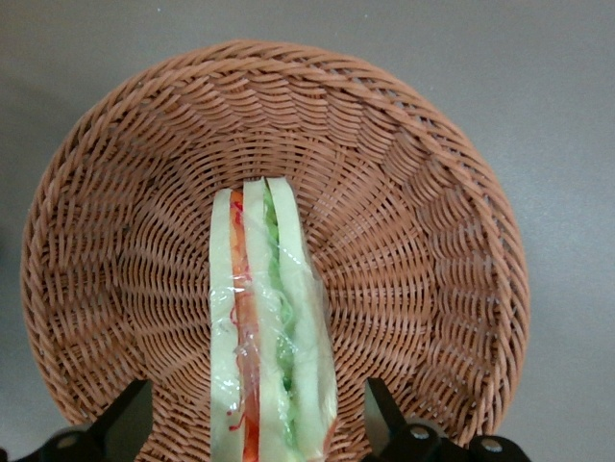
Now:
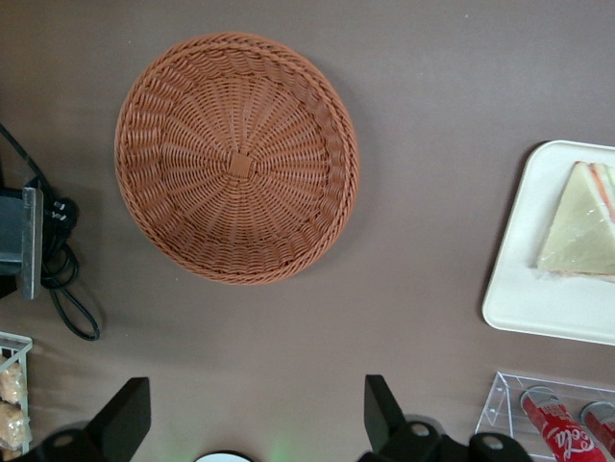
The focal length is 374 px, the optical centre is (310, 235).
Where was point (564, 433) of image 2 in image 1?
out of view
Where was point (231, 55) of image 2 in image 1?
[338, 104]
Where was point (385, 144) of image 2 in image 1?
[537, 356]
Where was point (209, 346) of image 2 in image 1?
out of view
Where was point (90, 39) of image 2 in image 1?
out of view
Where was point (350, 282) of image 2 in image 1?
out of view
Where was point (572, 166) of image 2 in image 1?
out of view
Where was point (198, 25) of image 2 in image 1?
[291, 29]
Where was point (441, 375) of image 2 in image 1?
out of view
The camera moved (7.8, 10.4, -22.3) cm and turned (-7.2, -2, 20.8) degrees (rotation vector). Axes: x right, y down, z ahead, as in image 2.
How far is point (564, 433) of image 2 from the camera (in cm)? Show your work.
In image 1: out of view, so can't triangulate
Depth ≈ 49.2 cm
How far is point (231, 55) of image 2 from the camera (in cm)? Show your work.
In image 1: (338, 104)
Lens distortion: small
Without the rotation = (338, 104) rotated by (7.2, 2, -20.8) degrees = (293, 45)
Disparity in x = 293 - 231 = 62 px
Pixels from centre = 293 - 310 = -17 px
Depth = (focal length · move right - pixels from centre · move ahead) / disparity = (374 · 7.8 - (-17) · (-22.3)) / 62 = (2917.2 - 379.1) / 62 = 2538.1 / 62 = 40.9 cm
